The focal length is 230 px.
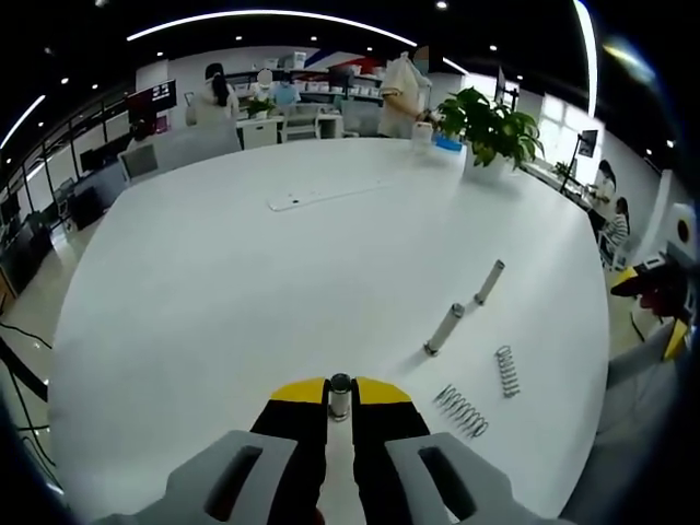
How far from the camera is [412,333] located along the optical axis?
20.8cm

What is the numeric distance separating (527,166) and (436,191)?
124.17 inches

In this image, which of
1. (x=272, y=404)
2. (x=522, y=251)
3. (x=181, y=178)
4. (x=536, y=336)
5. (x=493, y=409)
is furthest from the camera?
(x=181, y=178)

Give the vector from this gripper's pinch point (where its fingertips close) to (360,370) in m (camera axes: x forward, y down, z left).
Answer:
(0.062, 0.021, -0.009)

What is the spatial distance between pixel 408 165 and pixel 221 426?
2.542ft

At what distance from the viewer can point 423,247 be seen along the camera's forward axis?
315mm

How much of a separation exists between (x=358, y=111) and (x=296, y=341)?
248.2 centimetres

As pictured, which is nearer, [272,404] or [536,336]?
[272,404]

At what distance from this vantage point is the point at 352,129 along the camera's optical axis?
6.550 feet

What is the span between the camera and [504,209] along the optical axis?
1.617ft

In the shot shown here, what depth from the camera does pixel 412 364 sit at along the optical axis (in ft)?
0.599

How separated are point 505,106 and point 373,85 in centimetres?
558.8

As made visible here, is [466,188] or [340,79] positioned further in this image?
[340,79]

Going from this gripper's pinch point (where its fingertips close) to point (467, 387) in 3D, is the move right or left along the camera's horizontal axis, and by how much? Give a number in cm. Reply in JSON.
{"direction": "right", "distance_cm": 10.4}

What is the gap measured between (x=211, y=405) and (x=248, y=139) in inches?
111.97

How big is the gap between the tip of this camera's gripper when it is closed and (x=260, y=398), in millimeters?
86

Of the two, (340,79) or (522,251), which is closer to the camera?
(522,251)

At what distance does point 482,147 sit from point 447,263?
1.747ft

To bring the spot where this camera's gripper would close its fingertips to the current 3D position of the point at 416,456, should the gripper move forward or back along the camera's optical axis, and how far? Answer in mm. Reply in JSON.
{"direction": "back", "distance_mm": 68}

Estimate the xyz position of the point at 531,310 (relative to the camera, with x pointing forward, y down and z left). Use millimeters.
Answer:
(234, 50, -250)

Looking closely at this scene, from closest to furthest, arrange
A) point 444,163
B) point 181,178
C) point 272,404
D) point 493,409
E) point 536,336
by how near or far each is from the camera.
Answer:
point 272,404 < point 493,409 < point 536,336 < point 181,178 < point 444,163

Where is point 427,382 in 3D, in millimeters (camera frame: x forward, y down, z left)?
(170, 91, -69)

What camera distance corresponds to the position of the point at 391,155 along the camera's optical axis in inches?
29.79

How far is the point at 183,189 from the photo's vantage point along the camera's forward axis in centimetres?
47.1

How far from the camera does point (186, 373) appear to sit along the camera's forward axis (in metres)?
0.154

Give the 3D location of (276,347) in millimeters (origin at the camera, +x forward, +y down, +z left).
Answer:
(188, 64, 60)

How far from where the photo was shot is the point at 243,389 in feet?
0.508
